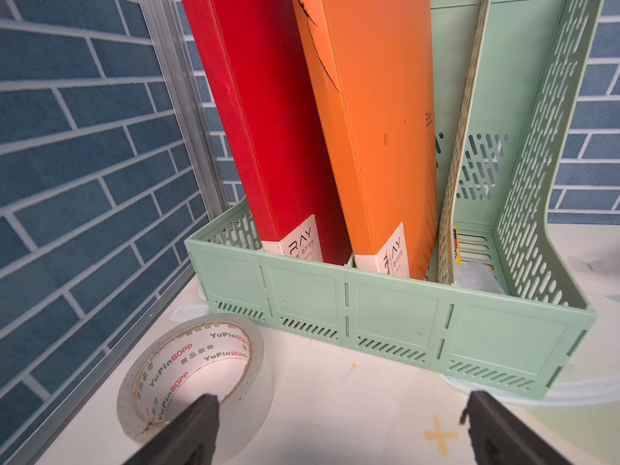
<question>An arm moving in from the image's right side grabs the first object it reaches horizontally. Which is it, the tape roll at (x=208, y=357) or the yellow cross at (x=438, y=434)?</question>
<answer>the yellow cross</answer>
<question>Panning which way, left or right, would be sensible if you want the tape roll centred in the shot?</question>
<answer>left</answer>
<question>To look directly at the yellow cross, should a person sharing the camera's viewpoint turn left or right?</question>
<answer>right</answer>
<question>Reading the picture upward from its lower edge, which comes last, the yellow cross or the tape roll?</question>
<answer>the tape roll</answer>
